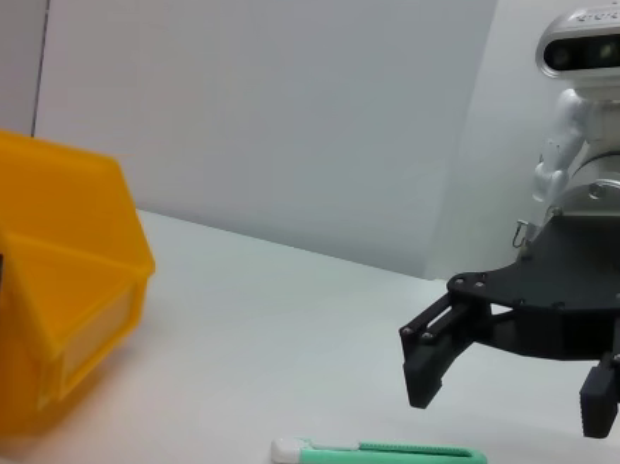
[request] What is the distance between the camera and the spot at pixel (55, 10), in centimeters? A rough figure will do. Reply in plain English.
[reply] Along the camera's viewing axis, the spot at pixel (55, 10) is 80 cm out.
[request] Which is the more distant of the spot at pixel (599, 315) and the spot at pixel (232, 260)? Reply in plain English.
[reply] Between the spot at pixel (599, 315) and the spot at pixel (232, 260), the greater distance from the camera belongs to the spot at pixel (232, 260).
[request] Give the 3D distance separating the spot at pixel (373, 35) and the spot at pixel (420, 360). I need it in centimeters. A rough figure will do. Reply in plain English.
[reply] The spot at pixel (373, 35) and the spot at pixel (420, 360) are 44 cm apart.
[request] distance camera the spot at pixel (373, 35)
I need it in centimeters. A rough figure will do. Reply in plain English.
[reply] The camera sees the spot at pixel (373, 35) at a depth of 79 cm.
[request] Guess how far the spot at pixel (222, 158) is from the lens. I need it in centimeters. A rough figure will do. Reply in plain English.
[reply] The camera is separated from the spot at pixel (222, 158) by 83 cm.
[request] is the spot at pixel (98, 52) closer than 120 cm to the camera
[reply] Yep
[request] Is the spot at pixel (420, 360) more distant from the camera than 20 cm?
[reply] Yep
